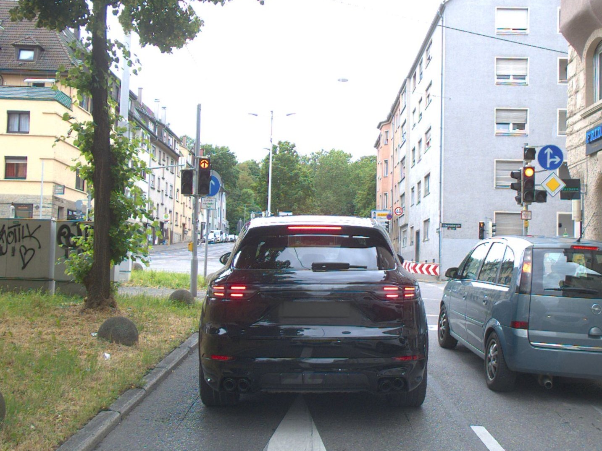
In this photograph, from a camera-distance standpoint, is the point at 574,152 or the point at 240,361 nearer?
the point at 240,361

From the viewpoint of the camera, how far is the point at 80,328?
8.42m

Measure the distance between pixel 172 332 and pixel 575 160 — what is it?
12.8m

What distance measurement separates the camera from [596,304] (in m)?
6.38

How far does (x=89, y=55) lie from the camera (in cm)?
976

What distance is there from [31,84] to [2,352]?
159 feet

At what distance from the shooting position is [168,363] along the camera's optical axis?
702 cm

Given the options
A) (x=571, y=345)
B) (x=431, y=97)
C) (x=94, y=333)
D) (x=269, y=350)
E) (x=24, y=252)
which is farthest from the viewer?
(x=431, y=97)

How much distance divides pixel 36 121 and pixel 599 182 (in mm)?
40426

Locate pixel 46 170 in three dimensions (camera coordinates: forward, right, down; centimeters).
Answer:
(4699, -1738, -355)

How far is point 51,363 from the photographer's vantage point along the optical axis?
639 cm

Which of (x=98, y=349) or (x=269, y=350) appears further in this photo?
(x=98, y=349)

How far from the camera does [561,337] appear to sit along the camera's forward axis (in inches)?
252

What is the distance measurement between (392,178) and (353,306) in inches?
2154

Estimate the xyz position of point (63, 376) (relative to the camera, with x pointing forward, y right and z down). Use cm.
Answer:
(566, -196, 119)

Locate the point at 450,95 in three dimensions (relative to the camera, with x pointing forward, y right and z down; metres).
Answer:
(36.85, 8.15, -6.78)

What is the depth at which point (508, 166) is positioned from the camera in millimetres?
36488

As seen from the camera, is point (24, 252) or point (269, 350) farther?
point (24, 252)

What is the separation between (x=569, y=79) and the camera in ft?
60.1

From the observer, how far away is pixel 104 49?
10014 millimetres

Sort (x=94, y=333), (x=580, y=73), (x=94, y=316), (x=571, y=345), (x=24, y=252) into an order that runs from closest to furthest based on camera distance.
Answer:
(x=571, y=345) < (x=94, y=333) < (x=94, y=316) < (x=24, y=252) < (x=580, y=73)

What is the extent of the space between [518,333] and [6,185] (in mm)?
46459

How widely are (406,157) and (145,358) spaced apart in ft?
148
